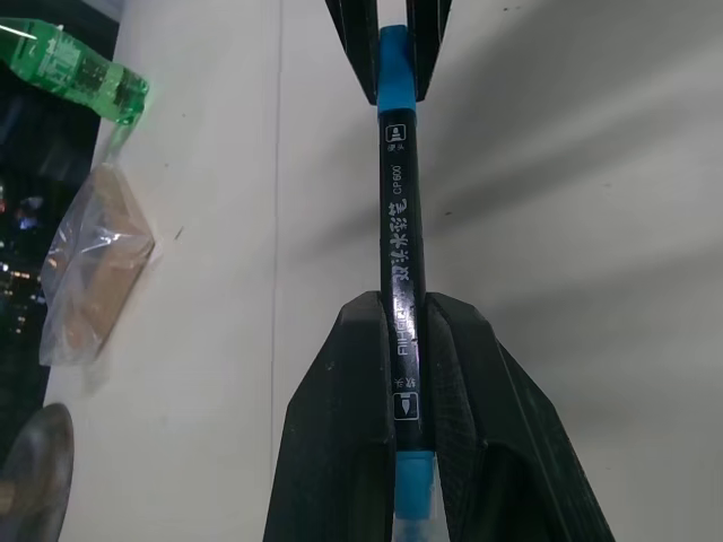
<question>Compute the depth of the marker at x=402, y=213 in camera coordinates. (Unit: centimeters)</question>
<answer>approx. 10.3 cm</answer>
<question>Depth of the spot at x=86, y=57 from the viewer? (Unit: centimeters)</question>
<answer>approx. 43.6 cm</answer>
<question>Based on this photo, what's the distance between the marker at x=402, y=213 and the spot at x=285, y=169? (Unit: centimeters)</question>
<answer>approx. 17.4 cm</answer>
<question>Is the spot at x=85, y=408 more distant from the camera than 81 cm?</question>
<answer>no</answer>
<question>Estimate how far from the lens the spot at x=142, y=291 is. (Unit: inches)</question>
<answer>approx. 14.1 in</answer>
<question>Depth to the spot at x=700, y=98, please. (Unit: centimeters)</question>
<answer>approx. 12.4 cm</answer>
